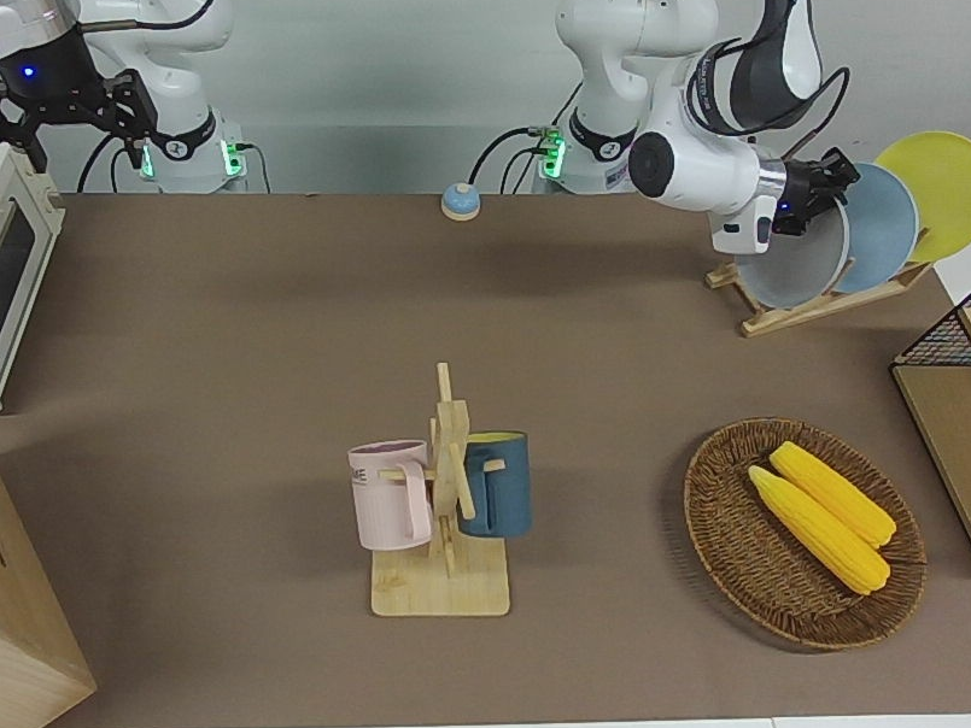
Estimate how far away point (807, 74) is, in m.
0.74
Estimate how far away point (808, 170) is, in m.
0.90
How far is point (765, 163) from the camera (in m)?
0.85
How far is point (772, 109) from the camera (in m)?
0.75
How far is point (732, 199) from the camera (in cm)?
85.6
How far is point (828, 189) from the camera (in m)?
0.94
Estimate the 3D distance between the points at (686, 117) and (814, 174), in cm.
21.1
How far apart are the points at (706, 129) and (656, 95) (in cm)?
7.6
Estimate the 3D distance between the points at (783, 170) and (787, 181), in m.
0.02
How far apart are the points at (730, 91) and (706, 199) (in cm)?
12.1
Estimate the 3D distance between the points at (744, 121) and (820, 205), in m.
0.26
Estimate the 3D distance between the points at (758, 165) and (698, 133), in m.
0.08
